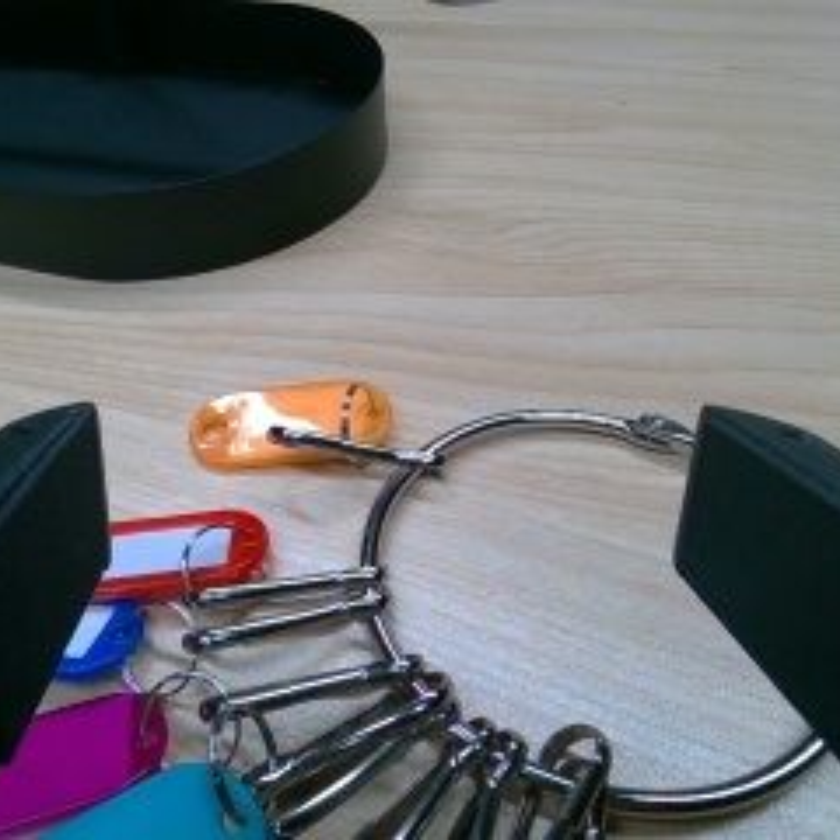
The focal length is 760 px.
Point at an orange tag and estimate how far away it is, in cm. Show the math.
Location: (344, 411)
Endpoints: (189, 431), (388, 416)
Size in the image = sqrt((388 - 189)^2 + (431 - 416)^2) = 200 px
Physical size ≈ 4.7 cm
Depth = focal length * physical size / size in the image = 760 * 4.7 / 200 = 17.9 cm
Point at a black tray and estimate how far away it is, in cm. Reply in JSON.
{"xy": [134, 138], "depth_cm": 30.4}
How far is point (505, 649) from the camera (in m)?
0.14
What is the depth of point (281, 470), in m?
0.17
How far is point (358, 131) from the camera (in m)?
0.24
